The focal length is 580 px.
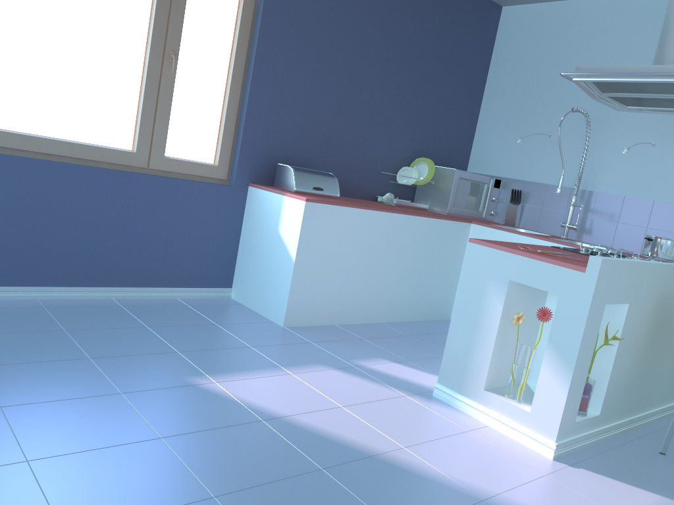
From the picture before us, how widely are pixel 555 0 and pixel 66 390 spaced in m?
4.31

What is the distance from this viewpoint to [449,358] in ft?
8.72

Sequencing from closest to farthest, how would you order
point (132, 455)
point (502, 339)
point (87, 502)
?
1. point (87, 502)
2. point (132, 455)
3. point (502, 339)

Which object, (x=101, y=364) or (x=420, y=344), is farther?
(x=420, y=344)

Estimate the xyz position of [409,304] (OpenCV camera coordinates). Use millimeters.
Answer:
(495, 355, 4009)

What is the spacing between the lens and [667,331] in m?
2.78

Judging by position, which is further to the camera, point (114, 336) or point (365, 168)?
point (365, 168)

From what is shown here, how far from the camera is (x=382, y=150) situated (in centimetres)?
435

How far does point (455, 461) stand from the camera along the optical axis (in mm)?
2087

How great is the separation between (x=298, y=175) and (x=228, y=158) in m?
0.45

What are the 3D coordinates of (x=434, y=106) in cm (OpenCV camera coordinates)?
(76, -115, 459)

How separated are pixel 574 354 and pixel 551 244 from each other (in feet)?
5.54

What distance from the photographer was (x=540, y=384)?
7.61 ft

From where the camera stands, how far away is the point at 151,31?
3.13 meters

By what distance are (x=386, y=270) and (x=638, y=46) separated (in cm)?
234

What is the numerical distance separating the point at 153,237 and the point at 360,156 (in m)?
1.62

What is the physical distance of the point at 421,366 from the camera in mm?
3100

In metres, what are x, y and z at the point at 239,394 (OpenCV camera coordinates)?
(-0.39, 0.56, 2.31)

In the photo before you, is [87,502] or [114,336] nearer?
[87,502]

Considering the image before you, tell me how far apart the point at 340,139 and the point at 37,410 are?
2.72 metres

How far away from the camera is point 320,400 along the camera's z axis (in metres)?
2.40

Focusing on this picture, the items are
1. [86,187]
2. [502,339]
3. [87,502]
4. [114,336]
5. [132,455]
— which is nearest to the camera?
[87,502]

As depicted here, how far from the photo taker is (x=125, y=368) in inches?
92.7
